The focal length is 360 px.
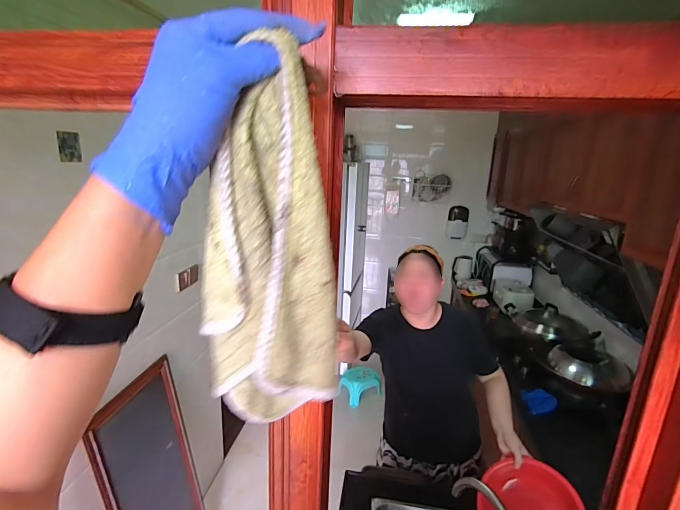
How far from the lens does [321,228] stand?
26.1 cm

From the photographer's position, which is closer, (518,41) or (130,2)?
(518,41)

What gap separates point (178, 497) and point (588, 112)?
2592 millimetres

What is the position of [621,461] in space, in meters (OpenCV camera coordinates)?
(0.346, 0.254, 0.446)

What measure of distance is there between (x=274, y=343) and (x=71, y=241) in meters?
0.139

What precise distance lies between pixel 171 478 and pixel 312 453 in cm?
154.5

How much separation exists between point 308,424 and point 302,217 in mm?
268

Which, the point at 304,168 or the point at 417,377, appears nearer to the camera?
the point at 304,168

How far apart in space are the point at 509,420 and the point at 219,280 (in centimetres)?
132.8

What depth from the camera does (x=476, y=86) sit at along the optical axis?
0.308m

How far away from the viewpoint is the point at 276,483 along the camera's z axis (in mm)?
463

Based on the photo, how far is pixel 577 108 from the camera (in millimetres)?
1833

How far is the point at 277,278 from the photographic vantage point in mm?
258

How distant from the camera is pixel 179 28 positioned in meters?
0.216

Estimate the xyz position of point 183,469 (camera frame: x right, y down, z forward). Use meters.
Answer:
(-0.706, 0.969, 1.642)

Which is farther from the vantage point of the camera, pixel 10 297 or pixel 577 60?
pixel 577 60

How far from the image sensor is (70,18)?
3.330 ft

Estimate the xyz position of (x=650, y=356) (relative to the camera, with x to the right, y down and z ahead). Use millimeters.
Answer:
(355, 116, 416)

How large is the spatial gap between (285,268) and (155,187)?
97 mm

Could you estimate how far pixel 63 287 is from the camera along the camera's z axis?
20.5 centimetres

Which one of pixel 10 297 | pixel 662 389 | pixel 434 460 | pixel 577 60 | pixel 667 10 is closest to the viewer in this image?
pixel 10 297

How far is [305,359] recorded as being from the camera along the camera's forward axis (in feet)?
0.957

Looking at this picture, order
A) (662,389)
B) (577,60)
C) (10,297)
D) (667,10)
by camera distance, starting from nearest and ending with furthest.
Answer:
(10,297)
(577,60)
(662,389)
(667,10)
